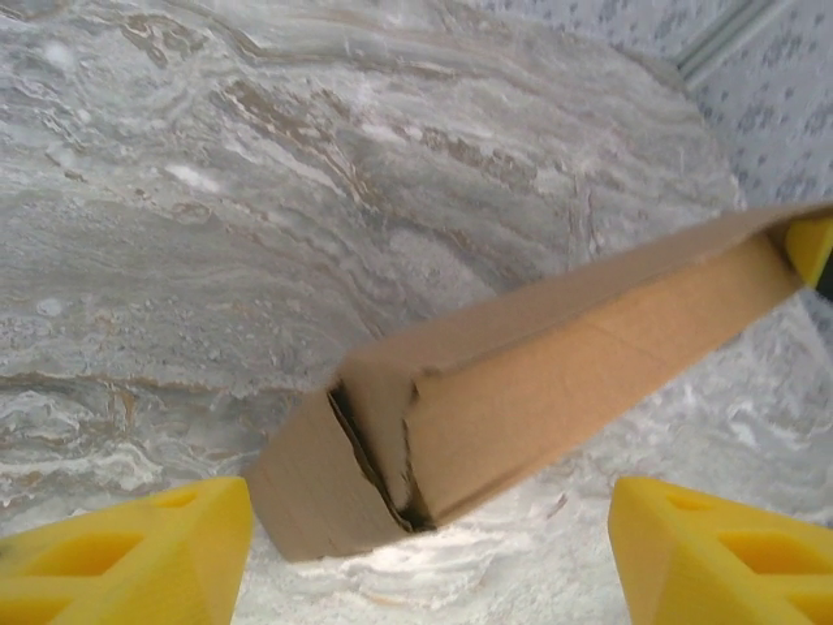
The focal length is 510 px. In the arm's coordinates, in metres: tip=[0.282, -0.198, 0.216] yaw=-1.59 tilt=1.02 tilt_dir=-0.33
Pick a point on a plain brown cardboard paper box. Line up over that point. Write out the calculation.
Plain brown cardboard paper box: at (447, 410)
Spot straight below the gripper: (253, 558)
Offset right in the picture: about 0.021 m
Offset up in the picture: about 0.030 m
Picture right, in the arm's axes = (cos(yaw), sin(yaw)) = (cos(-1.59), sin(-1.59)) = (-0.019, -1.000)
Picture up, in the arm's axes = (-sin(yaw), cos(yaw)) = (1.000, -0.019)
Move = offset right * picture right + offset up * picture up = 0.021 * (-0.019, -1.000) + 0.030 * (1.000, -0.019) = (0.030, -0.022) m
Goal = tip + move = (0.282, -0.198) + (0.030, -0.022) = (0.312, -0.220) m
Distance to move = sqrt(0.030^2 + (-0.022)^2) = 0.037 m
Lined up before the move (within 0.02 m)? 0.037 >= 0.02, so no
